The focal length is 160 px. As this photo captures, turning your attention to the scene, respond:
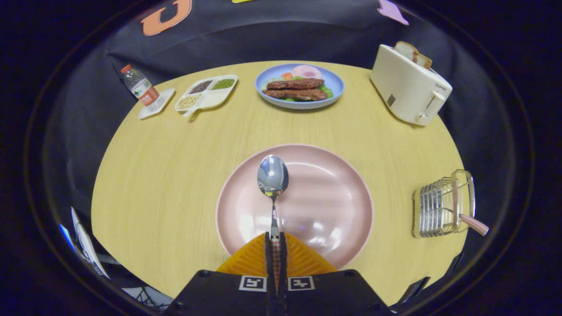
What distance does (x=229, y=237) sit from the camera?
0.17 meters

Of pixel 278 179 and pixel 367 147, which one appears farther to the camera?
pixel 367 147

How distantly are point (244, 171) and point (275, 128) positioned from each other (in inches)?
4.42

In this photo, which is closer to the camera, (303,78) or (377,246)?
(377,246)

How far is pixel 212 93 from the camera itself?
32.9 centimetres

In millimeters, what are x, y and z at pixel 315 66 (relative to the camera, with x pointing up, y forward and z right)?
(290, 352, 94)

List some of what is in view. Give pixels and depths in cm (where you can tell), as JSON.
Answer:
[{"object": "pink plate", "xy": [335, 203], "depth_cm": 19.7}, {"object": "spoon", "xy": [273, 182], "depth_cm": 17.1}, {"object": "wire cutlery holder", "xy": [440, 207]}, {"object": "fork", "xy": [474, 224]}]

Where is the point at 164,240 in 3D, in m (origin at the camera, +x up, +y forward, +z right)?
(-0.155, 0.174, -0.200)

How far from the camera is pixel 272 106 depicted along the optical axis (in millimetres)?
307

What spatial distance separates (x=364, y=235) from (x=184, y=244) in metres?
0.26

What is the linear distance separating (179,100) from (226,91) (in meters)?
0.14

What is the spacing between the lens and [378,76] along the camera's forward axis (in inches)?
11.99

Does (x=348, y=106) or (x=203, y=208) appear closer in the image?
(x=203, y=208)

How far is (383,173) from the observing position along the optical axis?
0.22 meters

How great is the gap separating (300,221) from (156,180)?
0.902 ft

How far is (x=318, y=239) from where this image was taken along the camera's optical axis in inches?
6.81

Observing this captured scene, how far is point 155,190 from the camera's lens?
22.1 centimetres

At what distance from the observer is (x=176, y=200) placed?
0.21 m
